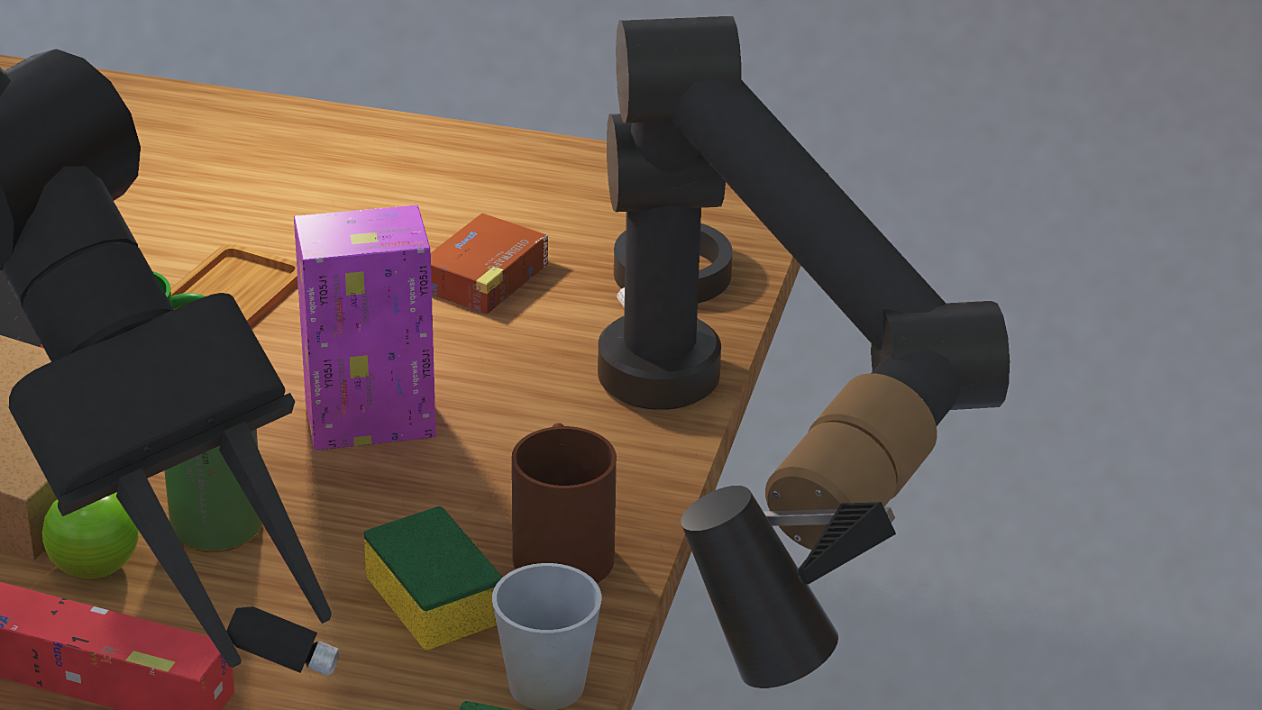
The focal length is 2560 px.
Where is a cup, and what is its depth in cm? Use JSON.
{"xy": [546, 632], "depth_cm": 162.9}
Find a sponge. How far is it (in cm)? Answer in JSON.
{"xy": [432, 577], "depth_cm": 172.7}
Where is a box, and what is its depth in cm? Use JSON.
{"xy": [366, 326], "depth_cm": 186.1}
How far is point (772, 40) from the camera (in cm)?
452.9
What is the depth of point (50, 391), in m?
1.210
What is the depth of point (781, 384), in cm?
364.1
